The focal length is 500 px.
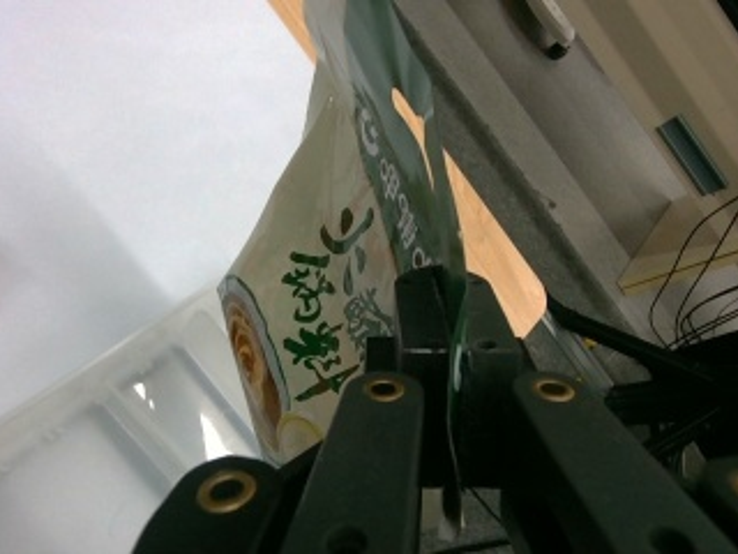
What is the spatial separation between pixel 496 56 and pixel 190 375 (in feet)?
5.109

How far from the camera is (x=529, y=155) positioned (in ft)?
4.846

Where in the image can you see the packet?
[310, 312]

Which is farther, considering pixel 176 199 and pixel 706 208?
pixel 706 208

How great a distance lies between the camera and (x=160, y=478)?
0.271 meters

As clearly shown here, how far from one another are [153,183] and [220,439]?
162mm

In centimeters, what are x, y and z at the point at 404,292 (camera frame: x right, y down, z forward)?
(0.7, 0.3, 9.6)

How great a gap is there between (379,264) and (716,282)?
5.192 feet

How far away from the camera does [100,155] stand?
0.309m

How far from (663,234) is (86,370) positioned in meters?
1.715

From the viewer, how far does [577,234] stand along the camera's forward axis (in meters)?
1.471

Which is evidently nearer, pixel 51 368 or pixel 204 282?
pixel 51 368

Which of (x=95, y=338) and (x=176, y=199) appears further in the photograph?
(x=176, y=199)

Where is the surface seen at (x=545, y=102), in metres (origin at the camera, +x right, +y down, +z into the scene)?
(0.575, -0.567, 1.598)

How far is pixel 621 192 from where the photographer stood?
164.2cm

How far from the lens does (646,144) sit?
1820 mm

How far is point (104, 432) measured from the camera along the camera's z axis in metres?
0.266

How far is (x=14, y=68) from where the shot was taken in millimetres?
302
